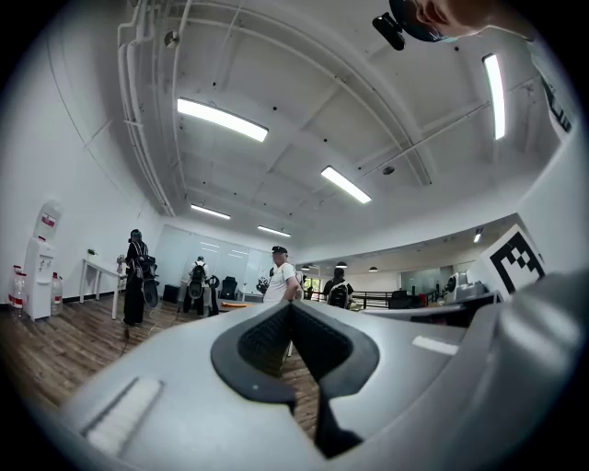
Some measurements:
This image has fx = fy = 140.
Please tell me the depth of point [374, 236] as seen from the camera.
Answer:
11.8 ft.
What is the depth value of point [259, 132]?
Answer:
5.0 ft.
Measure how far point [267, 297] and point [201, 124] are from each other.
Answer:
11.6 ft.
Give an estimate of the distance between point [327, 196] and point [249, 234].
Answer:
11.6 ft.
When you look at this picture and think about how far things are from the camera, which would you say is nearer, point [327, 196] or point [249, 234]?
Answer:
Point [327, 196].
dist point [259, 132] to point [374, 236]?
Answer:
12.2 ft.
Give me the difference in range between point [187, 178] and point [267, 297], the first being farther.
Answer:
7.2 ft.
